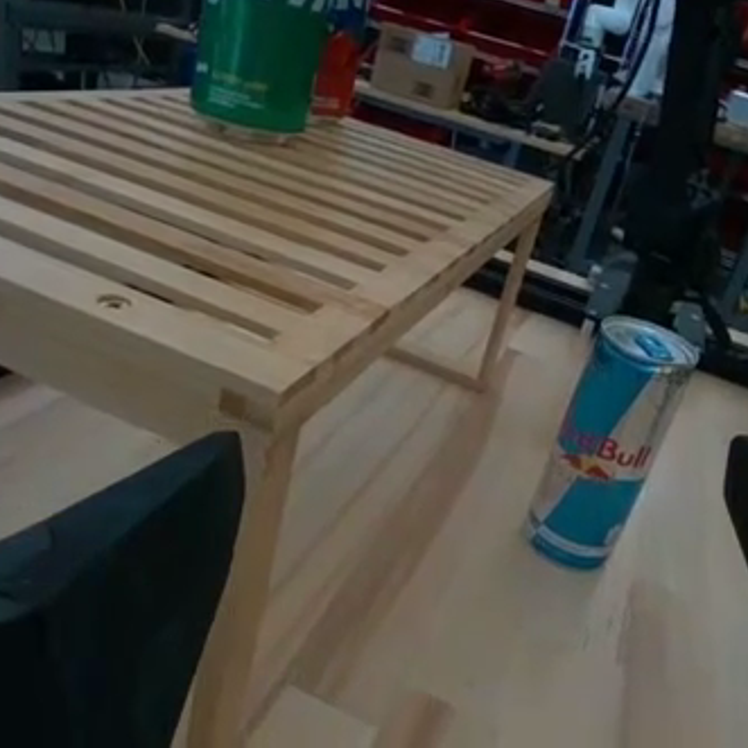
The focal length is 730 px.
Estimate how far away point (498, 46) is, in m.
3.772
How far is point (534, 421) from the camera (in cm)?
56.4
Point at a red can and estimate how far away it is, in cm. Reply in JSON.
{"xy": [333, 100], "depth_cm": 48.9}
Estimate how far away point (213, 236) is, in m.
0.264
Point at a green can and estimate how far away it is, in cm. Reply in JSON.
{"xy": [279, 14], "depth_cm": 37.7}
